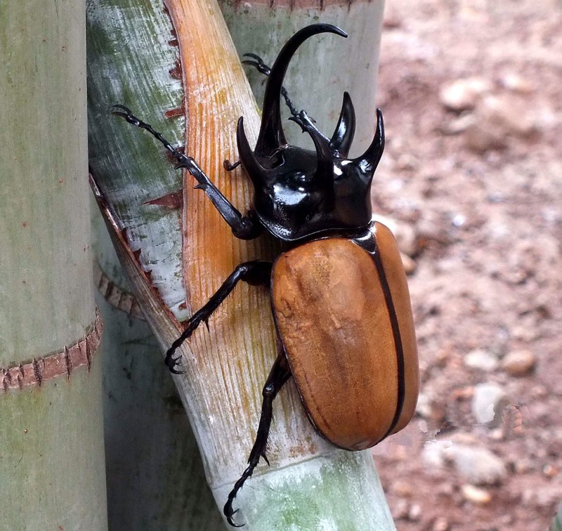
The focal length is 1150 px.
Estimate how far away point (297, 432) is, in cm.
22.7
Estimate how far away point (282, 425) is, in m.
0.23
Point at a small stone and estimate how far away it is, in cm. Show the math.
Pixel: (476, 464)
Edges: (443, 449), (504, 477)
Size in the image = √((504 - 443)² + (477 - 449)²) = 67 px
True size ≈ 2.5 cm
Depth = focal length · true size / size in the image = 1150 · 2.5 / 67 = 42.9 cm
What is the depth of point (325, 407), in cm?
23.5
